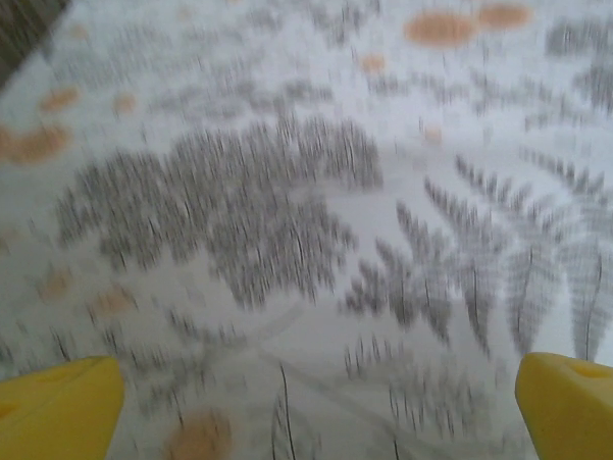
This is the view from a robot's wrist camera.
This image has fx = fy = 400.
**If I'm looking through this camera, how far away is pixel (146, 59)? Report lengths in cm. Tell me briefly.**
Approximately 25.7 centimeters.

**So is pixel (18, 426) further from the camera than 15 centimeters, would you say?**
no

**Can you tell how far pixel (425, 31) is from the camera? Report lengths in cm. Tell me briefly.**
24.0 centimeters, roughly.

**Which is at a greater distance from the camera, pixel (557, 69) or pixel (71, 456)? Answer in a sentence.**
Pixel (557, 69) is farther.

**Find the distance between pixel (500, 73) and the camera. Report lengths in cm. Answer in a sentence.**
The depth is 21.0 centimeters.

**How much distance separates the camera from pixel (388, 428)? Report lengths in cm. Tell me briefly.**
Looks like 12.3 centimeters.

**Checking: how far is pixel (71, 456) from pixel (500, 73)? Report lengths in cm. Tell me briefly.**
About 23.8 centimeters.

